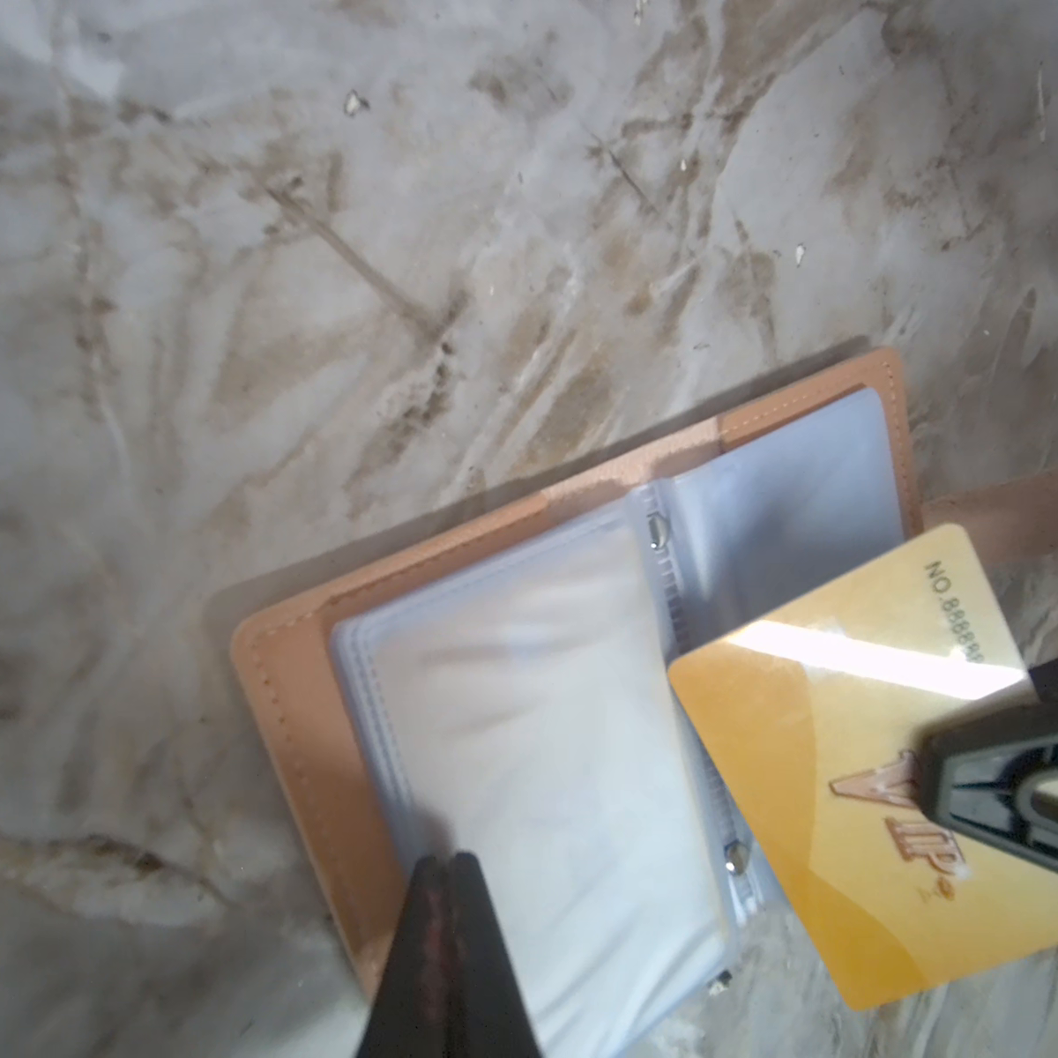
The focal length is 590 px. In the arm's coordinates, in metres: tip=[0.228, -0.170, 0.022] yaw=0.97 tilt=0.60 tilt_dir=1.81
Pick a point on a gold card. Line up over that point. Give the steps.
Gold card: at (811, 696)
Where the gripper would land: (420, 854)
Gap right in the picture: about 0.070 m
Gap up in the picture: about 0.024 m
Picture right, in the arm's axes = (cos(yaw), sin(yaw)) = (cos(0.97), sin(0.97)) = (0.565, 0.825)
Picture up, in the arm's axes = (-sin(yaw), cos(yaw)) = (-0.825, 0.565)
Move = gap right * picture right + gap up * picture up = 0.070 * (0.565, 0.825) + 0.024 * (-0.825, 0.565) = (0.020, 0.071) m
Target = tip + move = (0.228, -0.170) + (0.020, 0.071) = (0.248, -0.099) m
Distance to move = sqrt(0.020^2 + 0.071^2) = 0.074 m
Lined up before moving (within 0.02 m)? 0.074 >= 0.02, so no
